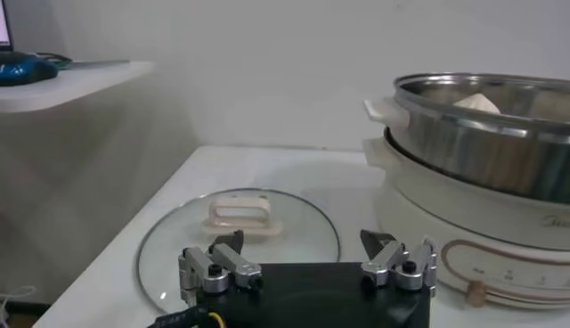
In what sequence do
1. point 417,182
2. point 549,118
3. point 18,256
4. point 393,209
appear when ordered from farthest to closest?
1. point 18,256
2. point 549,118
3. point 393,209
4. point 417,182

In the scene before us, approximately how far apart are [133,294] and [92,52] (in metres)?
0.610

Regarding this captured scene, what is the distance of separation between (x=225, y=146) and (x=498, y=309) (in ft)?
2.026

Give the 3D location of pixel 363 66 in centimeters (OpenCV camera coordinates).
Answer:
(16.8, -22.1, 64.5)

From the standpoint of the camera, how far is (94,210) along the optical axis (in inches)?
35.15

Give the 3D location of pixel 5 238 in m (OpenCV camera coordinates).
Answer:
(-0.950, 0.241, 0.978)

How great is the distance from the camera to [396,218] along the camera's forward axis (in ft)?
1.261

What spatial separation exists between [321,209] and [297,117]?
282mm

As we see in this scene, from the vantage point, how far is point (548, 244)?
0.279 m

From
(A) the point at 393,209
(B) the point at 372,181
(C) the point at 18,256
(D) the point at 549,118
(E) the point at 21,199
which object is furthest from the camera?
(C) the point at 18,256

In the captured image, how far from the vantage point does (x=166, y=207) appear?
1.661 feet

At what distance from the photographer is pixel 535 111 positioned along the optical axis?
432mm

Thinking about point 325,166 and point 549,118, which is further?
point 325,166

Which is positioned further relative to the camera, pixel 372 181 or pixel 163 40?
pixel 163 40

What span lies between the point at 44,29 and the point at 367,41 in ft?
2.423

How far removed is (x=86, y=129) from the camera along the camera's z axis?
2.536 ft

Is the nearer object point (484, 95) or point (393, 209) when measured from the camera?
point (393, 209)

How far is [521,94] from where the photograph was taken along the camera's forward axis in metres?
0.440

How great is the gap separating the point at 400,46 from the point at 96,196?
3.001ft

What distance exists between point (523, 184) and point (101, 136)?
0.887 meters

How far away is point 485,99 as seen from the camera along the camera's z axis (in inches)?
16.56

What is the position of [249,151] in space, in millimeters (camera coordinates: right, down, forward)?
(-94, -39, 728)

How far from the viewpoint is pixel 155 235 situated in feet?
1.438
